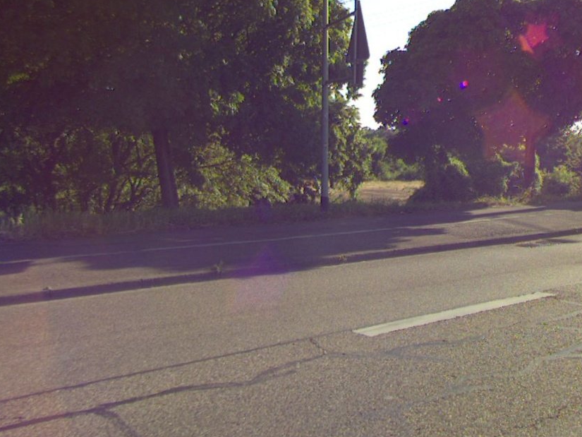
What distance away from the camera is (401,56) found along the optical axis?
17281 millimetres

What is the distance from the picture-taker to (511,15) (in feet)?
53.1

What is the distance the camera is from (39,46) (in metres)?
10.8

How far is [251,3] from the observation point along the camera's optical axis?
38.9ft

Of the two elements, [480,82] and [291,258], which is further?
[480,82]

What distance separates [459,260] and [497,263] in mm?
543

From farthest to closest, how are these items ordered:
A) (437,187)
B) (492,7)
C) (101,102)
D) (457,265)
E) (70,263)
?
1. (437,187)
2. (492,7)
3. (101,102)
4. (457,265)
5. (70,263)

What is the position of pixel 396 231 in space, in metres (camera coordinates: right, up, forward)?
(1.81, -0.22, 11.89)

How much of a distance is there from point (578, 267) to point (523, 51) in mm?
9426

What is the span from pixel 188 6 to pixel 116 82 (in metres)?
2.71

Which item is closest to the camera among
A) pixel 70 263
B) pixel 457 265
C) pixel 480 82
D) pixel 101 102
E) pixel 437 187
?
pixel 70 263

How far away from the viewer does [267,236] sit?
440 inches

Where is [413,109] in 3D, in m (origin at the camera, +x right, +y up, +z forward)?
(3.07, 2.60, 17.18)

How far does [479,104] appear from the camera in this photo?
1723cm

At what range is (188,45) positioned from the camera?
11730 millimetres

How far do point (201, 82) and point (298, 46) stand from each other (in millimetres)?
2858

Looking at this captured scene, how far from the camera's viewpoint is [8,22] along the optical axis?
1076 cm

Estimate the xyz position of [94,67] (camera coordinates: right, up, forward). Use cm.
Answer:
(-314, 235, 1134)

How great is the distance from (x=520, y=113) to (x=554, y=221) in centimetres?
483

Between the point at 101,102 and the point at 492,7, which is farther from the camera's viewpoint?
the point at 492,7

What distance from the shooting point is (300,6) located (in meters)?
12.6

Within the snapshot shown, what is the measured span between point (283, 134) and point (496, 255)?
240 inches

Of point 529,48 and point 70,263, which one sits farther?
point 529,48
